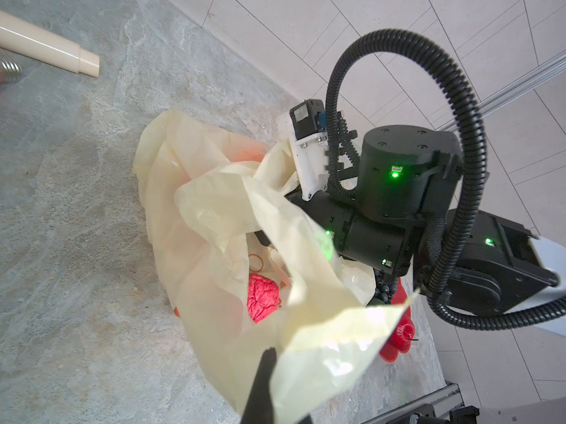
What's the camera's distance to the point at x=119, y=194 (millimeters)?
275 mm
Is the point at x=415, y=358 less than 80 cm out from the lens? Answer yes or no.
yes
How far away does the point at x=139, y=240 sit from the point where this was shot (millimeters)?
272 mm
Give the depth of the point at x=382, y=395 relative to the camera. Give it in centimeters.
46.0 cm
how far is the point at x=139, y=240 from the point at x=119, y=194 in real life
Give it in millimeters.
57 mm
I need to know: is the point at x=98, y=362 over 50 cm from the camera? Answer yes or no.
no
